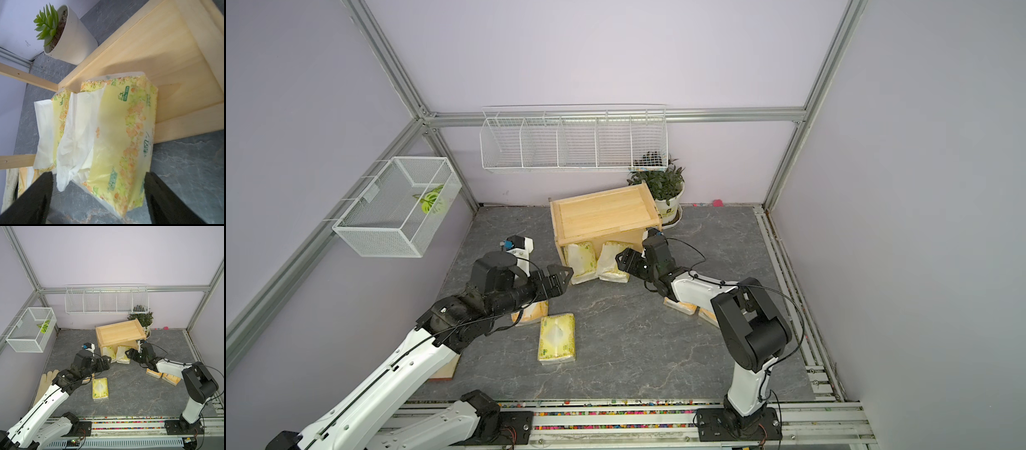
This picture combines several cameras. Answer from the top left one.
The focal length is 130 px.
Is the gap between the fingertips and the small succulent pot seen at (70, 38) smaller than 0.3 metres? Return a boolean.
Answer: True
